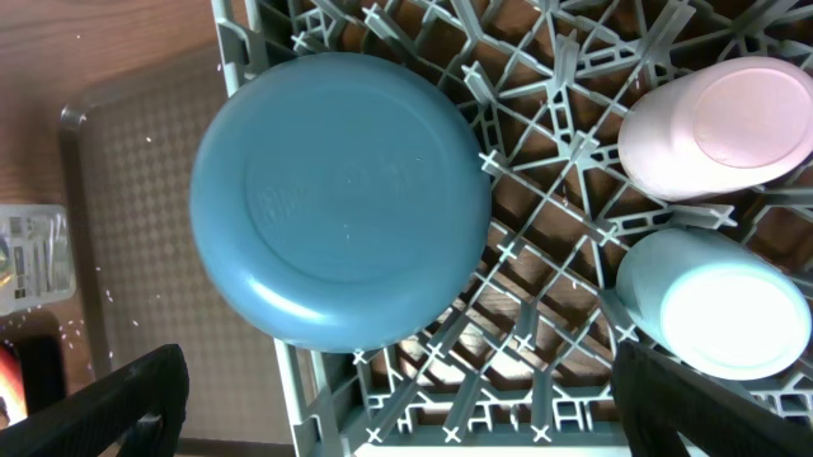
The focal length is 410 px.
(1) Assuming the axes x right, y down, z forward, what is the location of the pink cup in cm relative to the camera?
Solution: 14.3, -4.1, 18.6
